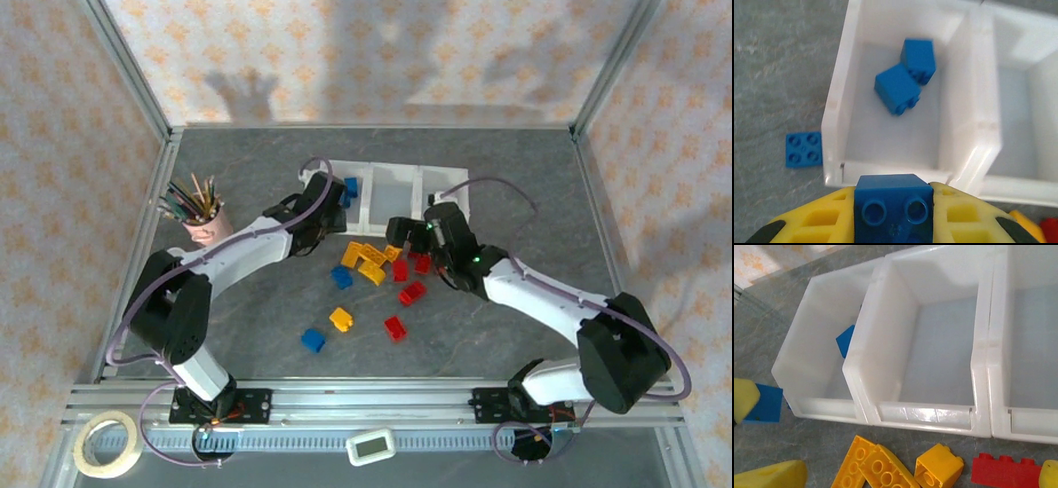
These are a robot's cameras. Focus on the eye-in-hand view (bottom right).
required jaw opening for the yellow cube at <937, 469> (cm): 4.3
the long red brick at <1007, 472> ↔ the yellow cube at <937, 469> distance (cm): 5.6
depth of the yellow cube at <937, 469> (cm): 19.5
